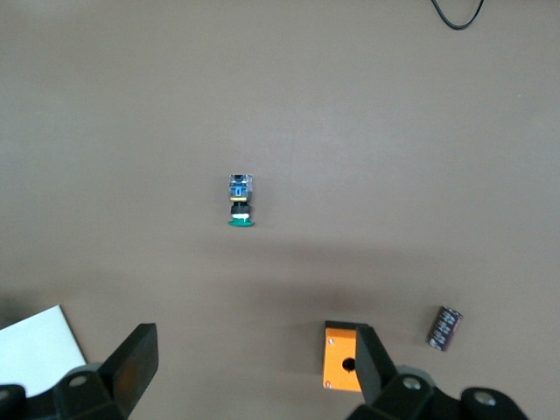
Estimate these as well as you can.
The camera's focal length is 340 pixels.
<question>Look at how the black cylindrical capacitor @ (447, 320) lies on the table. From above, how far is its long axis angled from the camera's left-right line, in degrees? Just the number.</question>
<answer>64</answer>
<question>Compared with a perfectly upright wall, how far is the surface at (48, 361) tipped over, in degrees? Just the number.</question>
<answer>4</answer>
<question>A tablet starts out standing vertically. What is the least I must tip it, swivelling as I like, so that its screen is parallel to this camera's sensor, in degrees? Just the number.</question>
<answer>84</answer>
